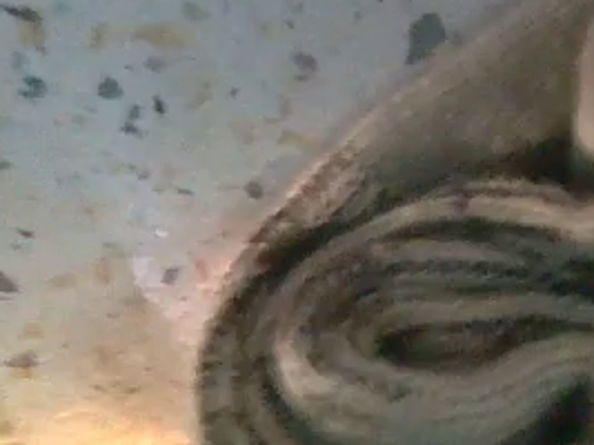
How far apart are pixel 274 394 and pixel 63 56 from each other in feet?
0.097

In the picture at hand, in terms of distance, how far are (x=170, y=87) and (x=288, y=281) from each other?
1.8 centimetres

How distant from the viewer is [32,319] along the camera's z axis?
0.253ft

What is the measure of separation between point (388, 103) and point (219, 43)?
0.049 feet

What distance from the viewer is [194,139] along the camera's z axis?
70mm

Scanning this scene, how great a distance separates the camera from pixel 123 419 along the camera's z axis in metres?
0.087

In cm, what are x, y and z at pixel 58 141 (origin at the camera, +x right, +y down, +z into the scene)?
(-1.8, -0.6, 6.7)

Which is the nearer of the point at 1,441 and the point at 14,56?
the point at 14,56

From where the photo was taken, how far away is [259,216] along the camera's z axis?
76mm

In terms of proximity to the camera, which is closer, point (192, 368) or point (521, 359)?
point (521, 359)

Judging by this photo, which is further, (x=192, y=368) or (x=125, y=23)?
(x=192, y=368)

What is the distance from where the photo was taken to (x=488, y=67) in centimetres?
6.8

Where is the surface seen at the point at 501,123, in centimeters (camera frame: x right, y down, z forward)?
(1.7, -0.8, 6.9)

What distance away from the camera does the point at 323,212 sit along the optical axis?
73 millimetres

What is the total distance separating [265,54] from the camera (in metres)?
0.067

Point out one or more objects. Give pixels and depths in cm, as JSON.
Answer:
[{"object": "argyle sock", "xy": [499, 401], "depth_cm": 6.3}]

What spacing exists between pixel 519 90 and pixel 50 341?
0.150 feet

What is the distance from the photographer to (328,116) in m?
0.071
